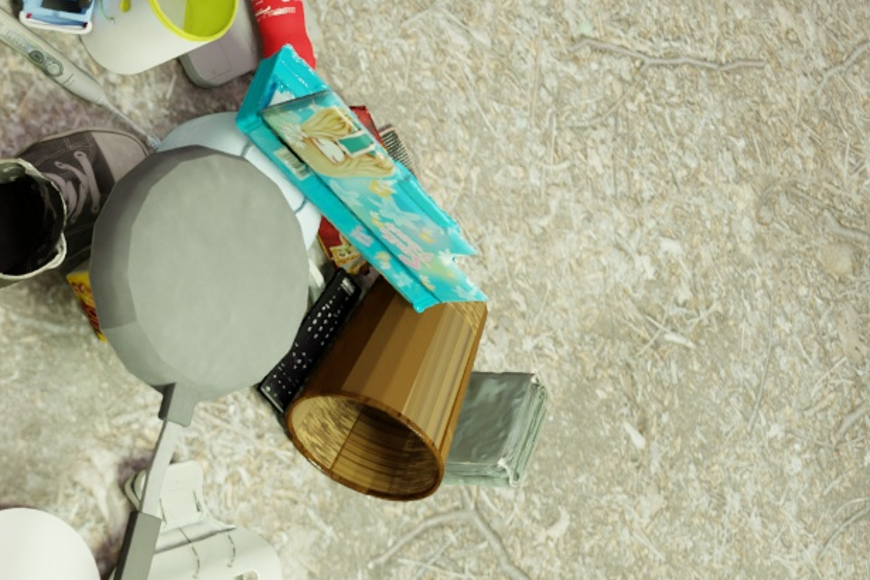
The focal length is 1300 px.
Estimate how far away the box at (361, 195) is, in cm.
99.2
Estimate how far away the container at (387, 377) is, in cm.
107.4
